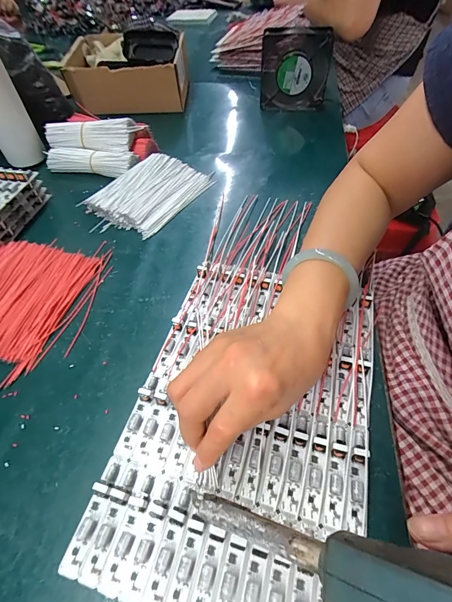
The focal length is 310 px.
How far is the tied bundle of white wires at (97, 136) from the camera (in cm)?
50.5
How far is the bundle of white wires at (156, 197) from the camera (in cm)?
45.8
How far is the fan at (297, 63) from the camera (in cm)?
57.0
